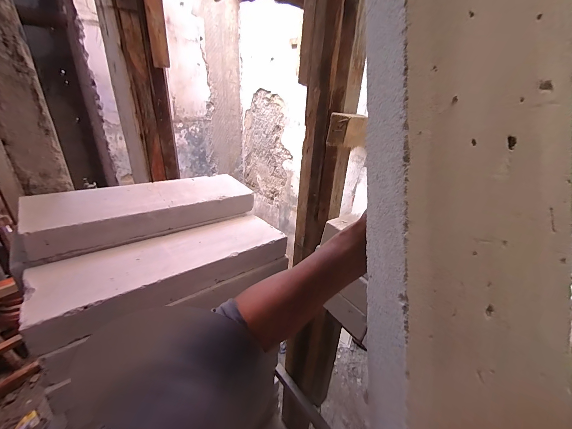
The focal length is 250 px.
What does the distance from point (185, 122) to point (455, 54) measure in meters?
2.26

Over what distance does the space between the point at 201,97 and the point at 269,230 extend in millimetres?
1836

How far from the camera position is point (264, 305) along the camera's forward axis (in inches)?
12.94

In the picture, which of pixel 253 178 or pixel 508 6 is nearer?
pixel 508 6

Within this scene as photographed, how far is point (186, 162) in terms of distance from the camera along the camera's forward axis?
7.501 feet

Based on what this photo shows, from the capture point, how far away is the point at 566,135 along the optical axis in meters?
0.26

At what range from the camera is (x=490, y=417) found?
25.0 cm

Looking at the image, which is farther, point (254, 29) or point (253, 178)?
point (253, 178)

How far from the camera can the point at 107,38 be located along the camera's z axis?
96.3 centimetres

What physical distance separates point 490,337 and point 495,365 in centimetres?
3.1

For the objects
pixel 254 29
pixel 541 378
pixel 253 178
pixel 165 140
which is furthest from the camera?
pixel 253 178

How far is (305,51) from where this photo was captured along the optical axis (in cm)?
57.7

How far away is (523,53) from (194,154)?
2.35 meters

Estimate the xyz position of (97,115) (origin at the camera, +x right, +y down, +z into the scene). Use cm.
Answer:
(-133.8, -70.2, 179.2)

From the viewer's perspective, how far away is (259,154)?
2.43 metres

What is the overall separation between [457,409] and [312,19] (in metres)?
0.68

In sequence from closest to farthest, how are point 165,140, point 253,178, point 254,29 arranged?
point 165,140 < point 254,29 < point 253,178

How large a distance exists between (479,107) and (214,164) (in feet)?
7.94

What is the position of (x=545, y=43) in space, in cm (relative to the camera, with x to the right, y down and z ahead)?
(25.7, -16.9, 25.0)

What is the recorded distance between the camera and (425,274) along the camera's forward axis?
0.23 m

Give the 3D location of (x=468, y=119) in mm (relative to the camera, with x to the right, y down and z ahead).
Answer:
(172, -89, 238)

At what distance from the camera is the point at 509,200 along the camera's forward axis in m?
0.25

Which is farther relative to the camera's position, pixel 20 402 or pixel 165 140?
pixel 20 402
